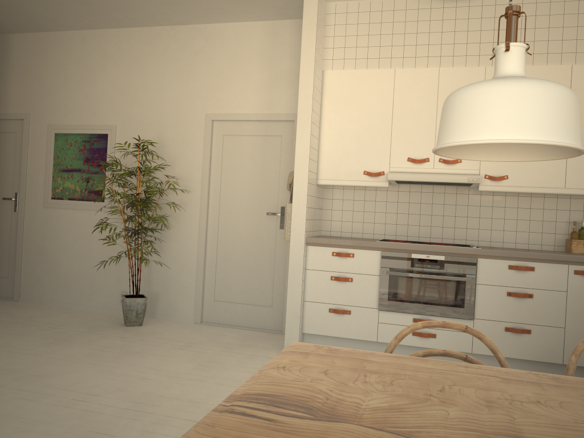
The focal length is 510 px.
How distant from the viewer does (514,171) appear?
151 inches

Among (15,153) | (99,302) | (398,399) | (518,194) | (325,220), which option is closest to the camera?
(398,399)

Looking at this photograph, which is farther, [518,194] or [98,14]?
[98,14]

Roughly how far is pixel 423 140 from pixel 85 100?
347 cm

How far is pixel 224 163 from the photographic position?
486cm

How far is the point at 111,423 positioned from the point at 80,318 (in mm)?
2527

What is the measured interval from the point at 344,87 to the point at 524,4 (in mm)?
1476

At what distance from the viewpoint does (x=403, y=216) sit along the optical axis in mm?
4372

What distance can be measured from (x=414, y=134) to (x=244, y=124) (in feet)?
5.38

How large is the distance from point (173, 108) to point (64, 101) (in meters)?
1.27

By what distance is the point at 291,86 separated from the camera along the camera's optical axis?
4.66m

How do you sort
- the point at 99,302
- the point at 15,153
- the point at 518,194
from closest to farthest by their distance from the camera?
the point at 518,194, the point at 99,302, the point at 15,153

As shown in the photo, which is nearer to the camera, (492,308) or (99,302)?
(492,308)

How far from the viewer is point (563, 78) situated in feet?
12.3

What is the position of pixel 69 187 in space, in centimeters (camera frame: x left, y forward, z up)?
(232, 527, 29)

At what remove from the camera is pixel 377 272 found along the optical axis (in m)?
3.87

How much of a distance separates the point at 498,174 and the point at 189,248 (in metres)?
2.86

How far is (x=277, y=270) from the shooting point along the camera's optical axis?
4.70 m

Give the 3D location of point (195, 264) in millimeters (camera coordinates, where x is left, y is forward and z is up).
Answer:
(929, 4890, -474)

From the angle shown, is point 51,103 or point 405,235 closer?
point 405,235

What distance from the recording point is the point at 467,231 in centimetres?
423

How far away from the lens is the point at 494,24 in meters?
3.89

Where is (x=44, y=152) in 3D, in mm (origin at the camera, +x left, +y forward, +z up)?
(2636, 5379, 667)
